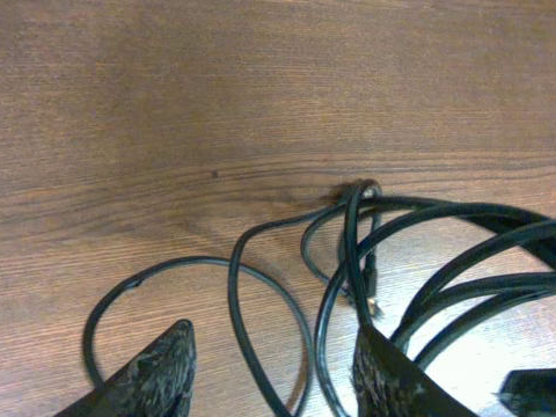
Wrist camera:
point (277, 333) distance from viewpoint - 293 millimetres
farther object (point (306, 147) | point (529, 55)) - point (529, 55)
range to point (111, 156) - 262 millimetres
